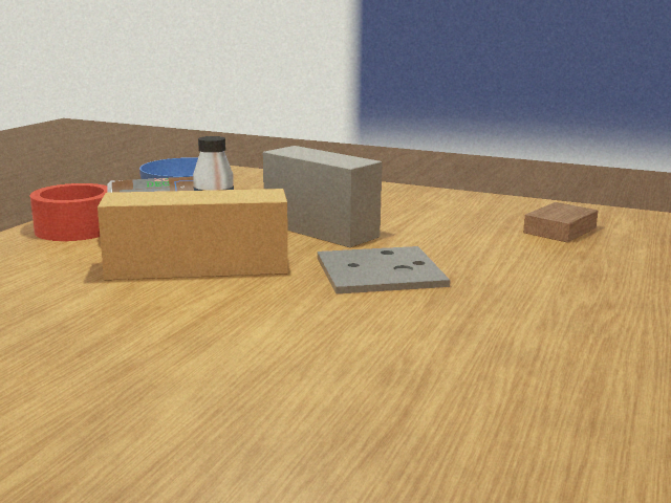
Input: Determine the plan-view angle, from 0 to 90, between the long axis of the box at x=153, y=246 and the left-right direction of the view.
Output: 8 degrees
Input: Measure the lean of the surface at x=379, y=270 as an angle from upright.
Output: 90 degrees
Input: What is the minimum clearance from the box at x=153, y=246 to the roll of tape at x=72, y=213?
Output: 98mm
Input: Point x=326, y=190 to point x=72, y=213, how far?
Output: 303mm
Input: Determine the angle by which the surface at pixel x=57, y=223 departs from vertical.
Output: 0 degrees
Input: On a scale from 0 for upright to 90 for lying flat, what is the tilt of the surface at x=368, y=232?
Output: 0 degrees
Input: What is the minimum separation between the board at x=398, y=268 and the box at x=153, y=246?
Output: 37mm
